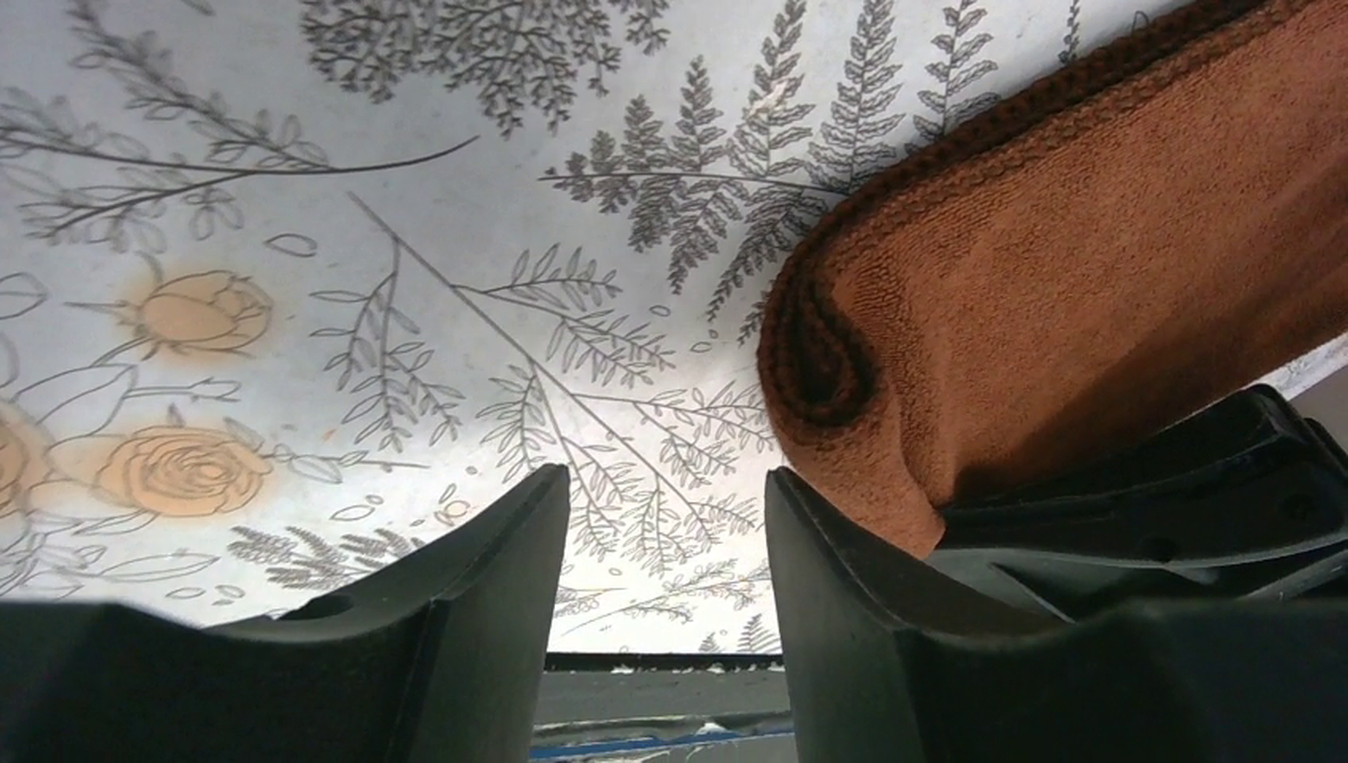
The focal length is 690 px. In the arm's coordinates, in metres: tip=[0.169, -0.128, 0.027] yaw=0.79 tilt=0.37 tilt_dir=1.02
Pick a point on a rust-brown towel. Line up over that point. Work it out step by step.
Rust-brown towel: at (1069, 277)
Going straight down, the gripper lands at: (629, 399)
Offset right in the image ~ 0.114 m
Offset up in the image ~ 0.017 m
Image right, in the arm's axes = (cos(yaw), sin(yaw)) = (cos(0.79), sin(0.79)) = (0.704, 0.710)
Image up, in the arm's axes = (-sin(yaw), cos(yaw)) = (-0.710, 0.704)
Move = offset right * image right + offset up * image up = 0.114 * (0.704, 0.710) + 0.017 * (-0.710, 0.704) = (0.068, 0.093) m
Goal = tip + move = (0.169, -0.128) + (0.068, 0.093) = (0.237, -0.035) m
Distance to move = sqrt(0.068**2 + 0.093**2) = 0.115 m
Lined up before the move (within 0.02 m)? 0.115 >= 0.02, so no
